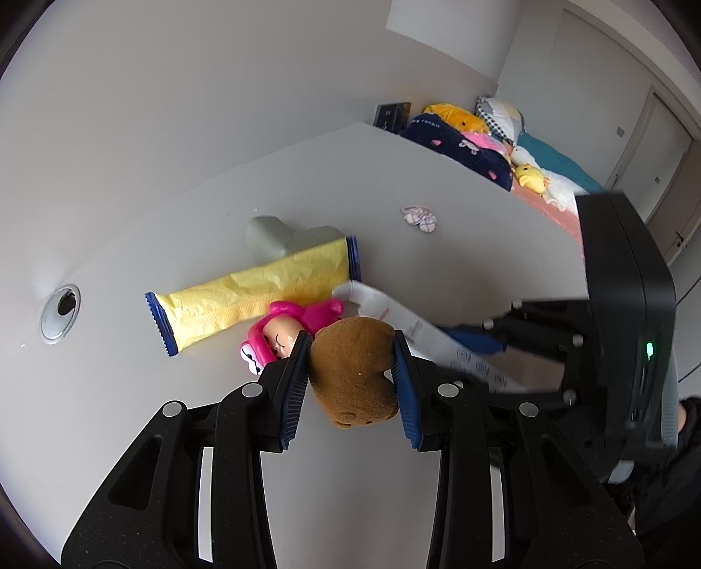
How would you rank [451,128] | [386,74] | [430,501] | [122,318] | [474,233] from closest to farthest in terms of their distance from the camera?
[430,501] → [122,318] → [474,233] → [386,74] → [451,128]

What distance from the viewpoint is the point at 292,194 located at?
27.9 cm

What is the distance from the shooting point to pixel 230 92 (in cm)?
22.2

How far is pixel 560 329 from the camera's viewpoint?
0.416ft

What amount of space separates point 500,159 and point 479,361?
0.586 metres

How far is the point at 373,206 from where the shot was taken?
29.0cm

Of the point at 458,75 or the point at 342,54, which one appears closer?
the point at 342,54

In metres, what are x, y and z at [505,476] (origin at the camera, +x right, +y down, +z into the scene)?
(0.044, 0.057, 0.053)

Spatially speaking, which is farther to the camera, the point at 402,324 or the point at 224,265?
the point at 224,265

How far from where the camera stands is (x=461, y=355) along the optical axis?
15.8 cm

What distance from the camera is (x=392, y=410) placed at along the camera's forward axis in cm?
9.8

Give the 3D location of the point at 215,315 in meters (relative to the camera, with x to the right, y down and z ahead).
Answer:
(-0.079, 0.020, 0.140)

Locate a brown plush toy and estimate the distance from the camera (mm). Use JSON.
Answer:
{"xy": [357, 372], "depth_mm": 92}

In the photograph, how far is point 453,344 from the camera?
0.528 feet

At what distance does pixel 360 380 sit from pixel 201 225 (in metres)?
0.218

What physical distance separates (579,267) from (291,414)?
455 millimetres

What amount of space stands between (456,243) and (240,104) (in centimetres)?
29.4

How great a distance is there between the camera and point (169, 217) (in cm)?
22.7
